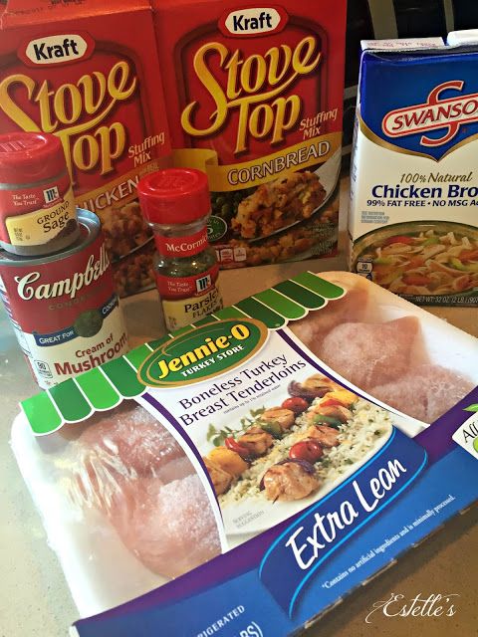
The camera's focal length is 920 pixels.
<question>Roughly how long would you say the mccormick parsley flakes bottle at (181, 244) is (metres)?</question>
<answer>0.094</answer>
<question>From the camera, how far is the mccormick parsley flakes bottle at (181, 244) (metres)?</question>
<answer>0.555</answer>
